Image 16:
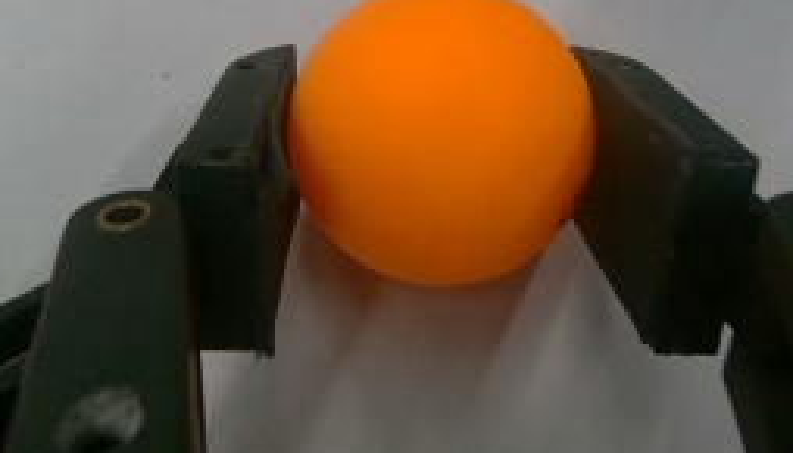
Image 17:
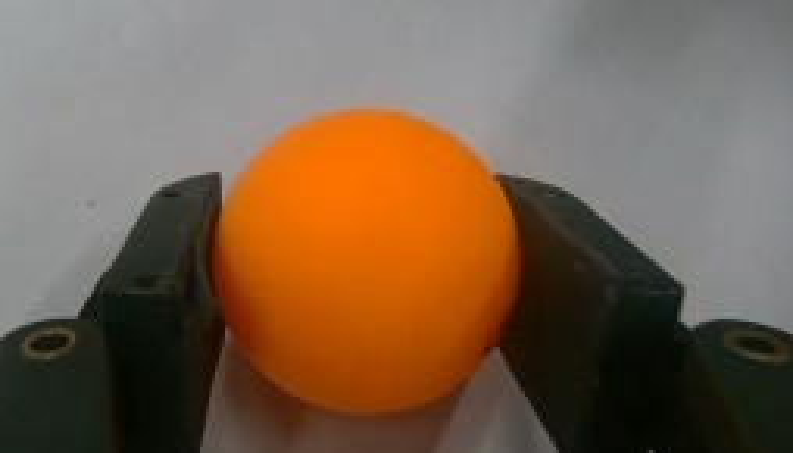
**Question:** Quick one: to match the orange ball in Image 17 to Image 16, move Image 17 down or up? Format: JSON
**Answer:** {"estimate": "up"}

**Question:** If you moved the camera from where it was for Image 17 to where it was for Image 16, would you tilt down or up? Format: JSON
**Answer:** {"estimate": "down"}

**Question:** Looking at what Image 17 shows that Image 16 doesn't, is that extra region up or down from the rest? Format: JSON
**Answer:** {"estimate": "up"}

